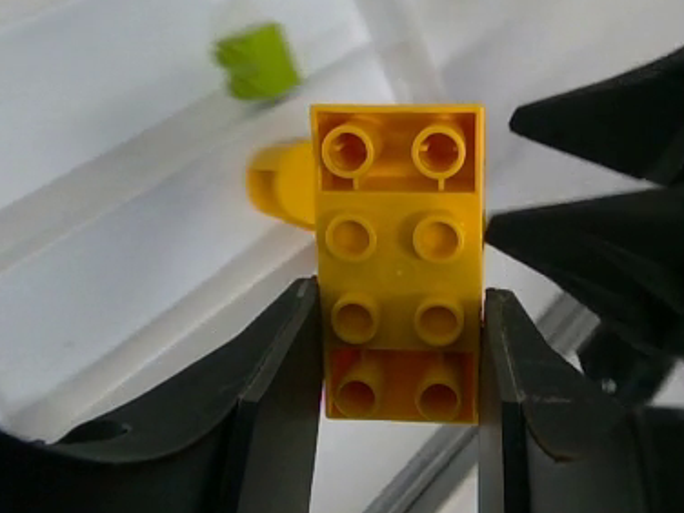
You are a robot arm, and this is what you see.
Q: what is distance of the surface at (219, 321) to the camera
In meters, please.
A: The camera sees the surface at (219, 321) at a depth of 0.371 m.
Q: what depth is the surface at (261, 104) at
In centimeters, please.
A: The surface at (261, 104) is at a depth of 37.3 cm.
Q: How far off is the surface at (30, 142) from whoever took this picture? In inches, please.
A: From the viewpoint of this photo, the surface at (30, 142) is 12.2 in away.
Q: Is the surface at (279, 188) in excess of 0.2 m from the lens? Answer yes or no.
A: Yes.
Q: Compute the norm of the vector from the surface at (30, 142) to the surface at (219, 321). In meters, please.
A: The surface at (30, 142) and the surface at (219, 321) sit about 0.122 m from each other.
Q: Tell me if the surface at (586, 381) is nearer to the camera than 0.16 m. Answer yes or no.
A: Yes.
